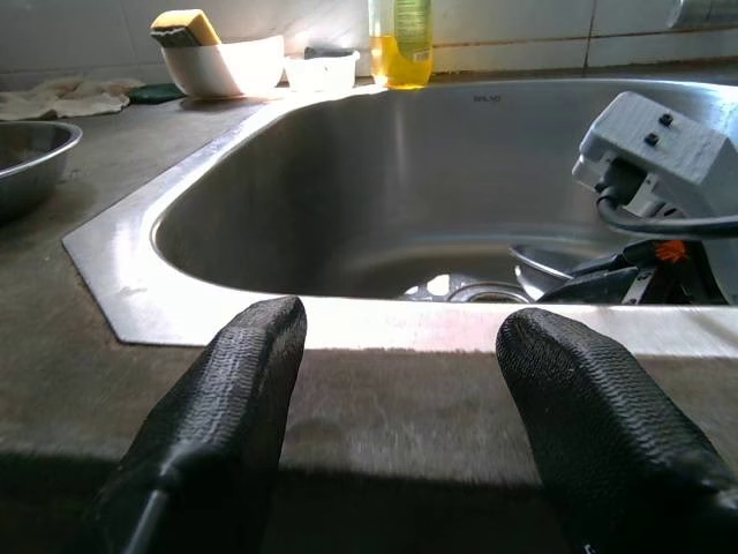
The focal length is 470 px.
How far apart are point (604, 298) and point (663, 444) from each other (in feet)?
0.607

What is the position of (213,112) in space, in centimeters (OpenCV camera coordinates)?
(-15.3, -15.7, 45.1)

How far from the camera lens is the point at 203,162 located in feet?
0.997

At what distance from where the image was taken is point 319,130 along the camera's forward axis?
0.468 metres

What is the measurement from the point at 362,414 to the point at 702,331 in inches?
3.54

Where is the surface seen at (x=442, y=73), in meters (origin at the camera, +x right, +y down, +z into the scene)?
(0.083, -0.240, 0.554)

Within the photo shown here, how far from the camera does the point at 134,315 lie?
14.5 centimetres

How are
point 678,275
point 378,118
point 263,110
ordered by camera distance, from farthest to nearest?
point 378,118 > point 263,110 > point 678,275

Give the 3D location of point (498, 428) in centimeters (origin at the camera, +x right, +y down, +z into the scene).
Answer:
(2.6, 3.2, 9.7)

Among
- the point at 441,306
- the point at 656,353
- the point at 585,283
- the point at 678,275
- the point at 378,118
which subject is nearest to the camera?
the point at 656,353

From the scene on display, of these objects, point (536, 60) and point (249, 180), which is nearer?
point (249, 180)

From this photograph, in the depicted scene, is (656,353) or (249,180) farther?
(249,180)

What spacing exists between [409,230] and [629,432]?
1.669ft

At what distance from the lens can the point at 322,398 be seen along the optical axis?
0.356 ft

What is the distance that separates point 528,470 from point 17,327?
0.496 ft

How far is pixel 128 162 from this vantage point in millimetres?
315

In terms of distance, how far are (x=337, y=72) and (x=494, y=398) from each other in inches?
18.64

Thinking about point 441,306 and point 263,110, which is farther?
point 263,110

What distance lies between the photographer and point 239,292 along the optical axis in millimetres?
154

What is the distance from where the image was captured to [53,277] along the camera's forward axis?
0.172 metres

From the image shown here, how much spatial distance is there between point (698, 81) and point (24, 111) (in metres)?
0.693

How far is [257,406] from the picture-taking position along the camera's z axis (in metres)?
0.068

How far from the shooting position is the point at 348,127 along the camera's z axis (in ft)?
1.620
